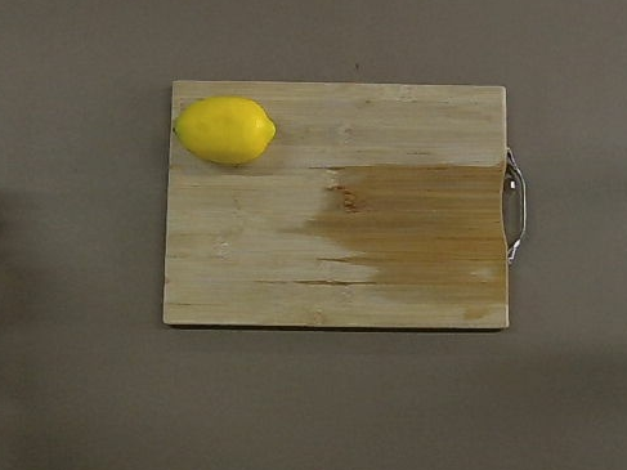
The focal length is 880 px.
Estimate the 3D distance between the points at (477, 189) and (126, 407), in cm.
40.1
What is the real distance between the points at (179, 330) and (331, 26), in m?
0.347
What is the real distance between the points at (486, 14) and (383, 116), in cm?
16.1
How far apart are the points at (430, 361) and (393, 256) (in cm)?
10.9
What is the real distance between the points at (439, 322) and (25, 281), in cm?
41.0
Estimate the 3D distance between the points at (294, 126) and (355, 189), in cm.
8.9
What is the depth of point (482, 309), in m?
0.856
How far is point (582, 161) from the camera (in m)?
0.893
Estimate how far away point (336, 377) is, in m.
0.860
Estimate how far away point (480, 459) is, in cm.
85.3
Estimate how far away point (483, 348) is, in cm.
86.7
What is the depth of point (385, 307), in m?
0.854
